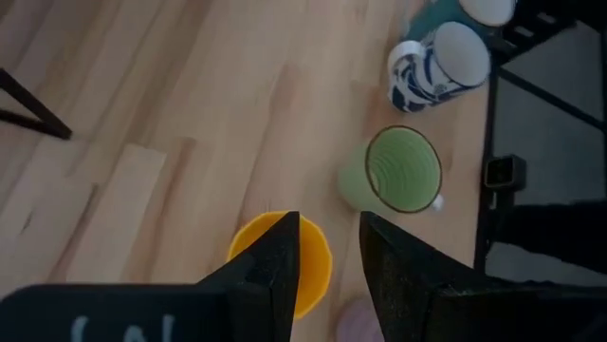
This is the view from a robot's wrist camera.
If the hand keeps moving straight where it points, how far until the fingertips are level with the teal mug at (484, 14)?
Approximately 310 millimetres

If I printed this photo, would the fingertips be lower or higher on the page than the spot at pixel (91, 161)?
Lower

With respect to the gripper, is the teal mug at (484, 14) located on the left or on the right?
Right

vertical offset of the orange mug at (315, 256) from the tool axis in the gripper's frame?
Down 103 millimetres

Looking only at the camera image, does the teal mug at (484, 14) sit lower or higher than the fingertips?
Higher

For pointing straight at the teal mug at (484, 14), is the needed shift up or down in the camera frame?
Up

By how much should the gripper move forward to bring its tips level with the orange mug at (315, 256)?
Approximately 131 millimetres

